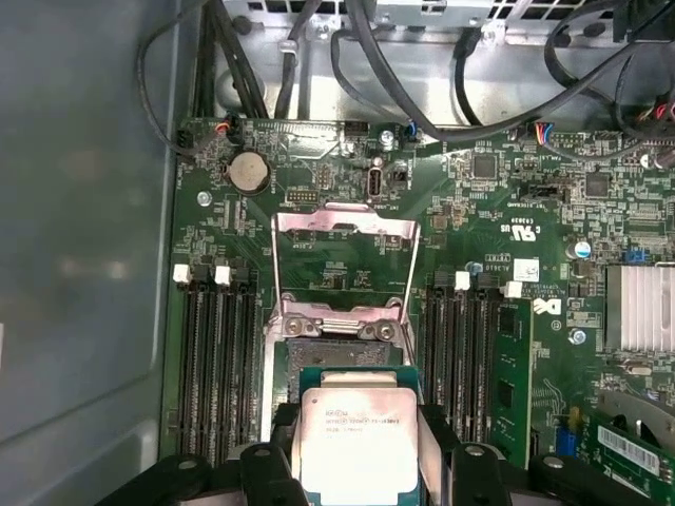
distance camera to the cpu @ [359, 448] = 6.1 in
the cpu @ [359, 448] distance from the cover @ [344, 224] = 4.2 in
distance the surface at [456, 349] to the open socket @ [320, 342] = 2.7 in
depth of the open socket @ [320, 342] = 8.2 in
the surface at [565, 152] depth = 7.9 in
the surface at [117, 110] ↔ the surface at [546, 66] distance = 8.0 in
